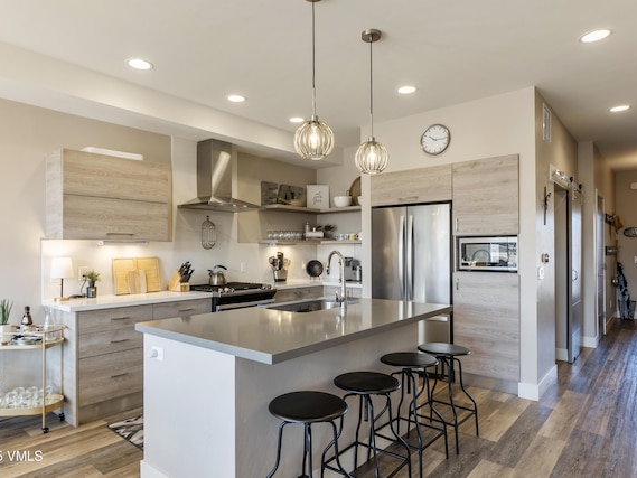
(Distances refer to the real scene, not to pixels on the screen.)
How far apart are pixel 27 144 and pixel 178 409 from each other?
108 inches

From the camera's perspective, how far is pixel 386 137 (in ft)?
15.6

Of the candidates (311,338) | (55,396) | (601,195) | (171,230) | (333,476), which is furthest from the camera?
(601,195)

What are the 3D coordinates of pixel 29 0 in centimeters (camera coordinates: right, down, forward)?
(-170, -140, 247)

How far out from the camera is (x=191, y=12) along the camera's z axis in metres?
2.60

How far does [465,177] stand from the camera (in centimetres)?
412

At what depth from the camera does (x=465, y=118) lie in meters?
4.18

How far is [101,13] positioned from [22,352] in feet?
8.88

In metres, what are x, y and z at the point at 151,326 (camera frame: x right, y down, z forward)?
(-0.92, 0.48, 2.32)

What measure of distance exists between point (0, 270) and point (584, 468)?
445cm

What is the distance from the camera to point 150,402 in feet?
7.97

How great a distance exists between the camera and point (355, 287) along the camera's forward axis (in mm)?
5264

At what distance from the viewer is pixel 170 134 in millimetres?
4507

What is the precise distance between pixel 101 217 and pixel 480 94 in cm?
364

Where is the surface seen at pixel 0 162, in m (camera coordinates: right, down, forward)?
(-2.58, -0.62, 3.40)

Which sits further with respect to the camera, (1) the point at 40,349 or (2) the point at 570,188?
(2) the point at 570,188

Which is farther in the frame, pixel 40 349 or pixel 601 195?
pixel 601 195

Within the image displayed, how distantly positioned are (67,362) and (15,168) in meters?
1.65

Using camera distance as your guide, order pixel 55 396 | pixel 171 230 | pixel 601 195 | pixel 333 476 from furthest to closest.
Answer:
pixel 601 195 → pixel 171 230 → pixel 55 396 → pixel 333 476

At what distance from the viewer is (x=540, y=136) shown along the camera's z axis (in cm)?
389

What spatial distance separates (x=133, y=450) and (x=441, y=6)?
3496mm

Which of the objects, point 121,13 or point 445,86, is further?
point 445,86

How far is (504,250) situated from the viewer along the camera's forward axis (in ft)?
12.9
